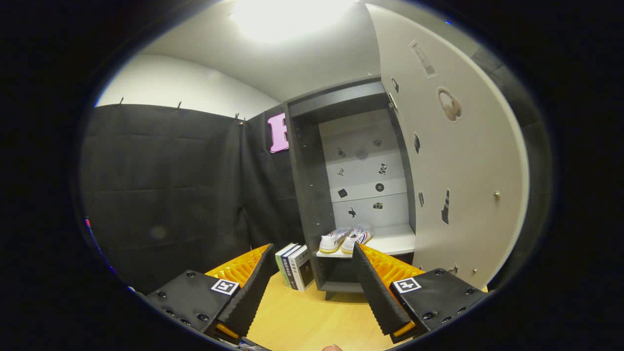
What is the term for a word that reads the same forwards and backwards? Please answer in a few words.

A palindrome

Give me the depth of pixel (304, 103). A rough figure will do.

0.53 metres

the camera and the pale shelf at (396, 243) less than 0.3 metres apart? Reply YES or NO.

NO

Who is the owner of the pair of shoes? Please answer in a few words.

The photo cannot show that.

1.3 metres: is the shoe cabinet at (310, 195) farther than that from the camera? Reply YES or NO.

NO

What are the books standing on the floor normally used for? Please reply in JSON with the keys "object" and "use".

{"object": "books", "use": "reading"}

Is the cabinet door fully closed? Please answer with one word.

No

